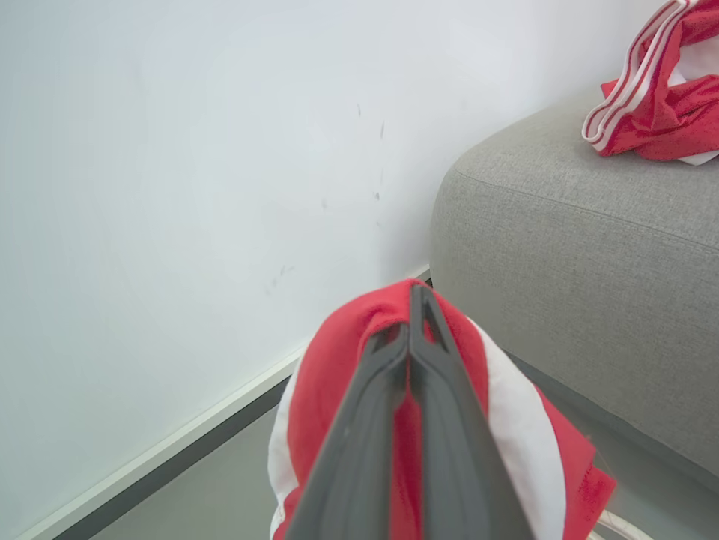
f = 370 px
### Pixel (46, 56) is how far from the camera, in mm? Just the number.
323

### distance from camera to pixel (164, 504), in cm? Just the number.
50.0

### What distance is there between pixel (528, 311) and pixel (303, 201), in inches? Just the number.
12.8

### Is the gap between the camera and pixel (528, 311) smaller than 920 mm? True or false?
true

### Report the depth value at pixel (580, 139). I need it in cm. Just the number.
38.6

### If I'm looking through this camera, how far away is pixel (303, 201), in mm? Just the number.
508

